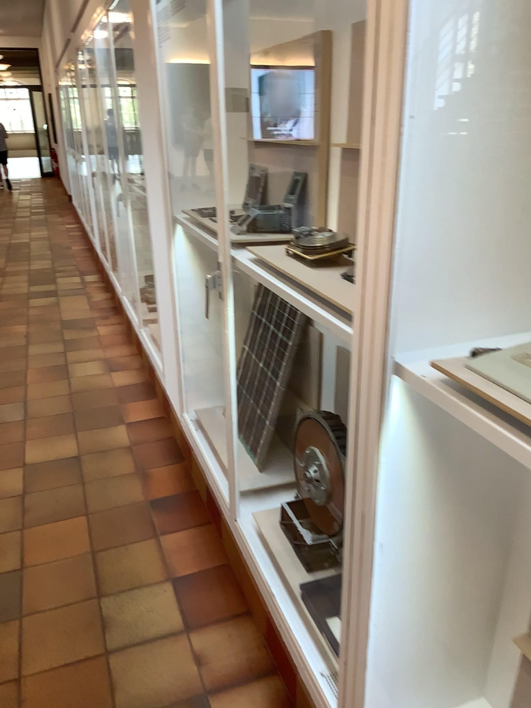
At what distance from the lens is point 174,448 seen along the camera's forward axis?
9.70 feet

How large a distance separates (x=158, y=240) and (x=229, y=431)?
3.32 feet

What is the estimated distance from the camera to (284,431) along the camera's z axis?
2549 millimetres

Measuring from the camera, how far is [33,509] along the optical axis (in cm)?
250

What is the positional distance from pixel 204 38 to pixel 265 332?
3.93ft

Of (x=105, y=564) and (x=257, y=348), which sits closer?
(x=105, y=564)

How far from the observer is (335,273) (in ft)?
4.61

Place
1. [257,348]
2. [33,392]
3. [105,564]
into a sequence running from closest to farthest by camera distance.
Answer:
[105,564], [257,348], [33,392]

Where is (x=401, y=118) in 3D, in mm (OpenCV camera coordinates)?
(201, -335, 870)

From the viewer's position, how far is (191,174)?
2635mm

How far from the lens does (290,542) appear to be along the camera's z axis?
6.51 feet

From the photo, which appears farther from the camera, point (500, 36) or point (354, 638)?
point (354, 638)

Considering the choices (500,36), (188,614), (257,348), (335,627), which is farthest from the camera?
(257,348)

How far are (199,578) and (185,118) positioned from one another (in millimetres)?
1874

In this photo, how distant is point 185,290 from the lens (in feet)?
8.92

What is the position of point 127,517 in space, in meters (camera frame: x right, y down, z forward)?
(-0.57, 0.71, 2.45)

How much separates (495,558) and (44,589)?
5.07ft

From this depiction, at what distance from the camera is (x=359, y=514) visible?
1.10 metres

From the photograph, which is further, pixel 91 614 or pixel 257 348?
pixel 257 348

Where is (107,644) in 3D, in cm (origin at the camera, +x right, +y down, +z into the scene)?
(-49, 94, 185)

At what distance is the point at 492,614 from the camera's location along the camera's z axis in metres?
1.36

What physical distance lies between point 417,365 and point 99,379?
9.94ft

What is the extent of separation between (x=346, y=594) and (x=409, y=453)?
0.35m
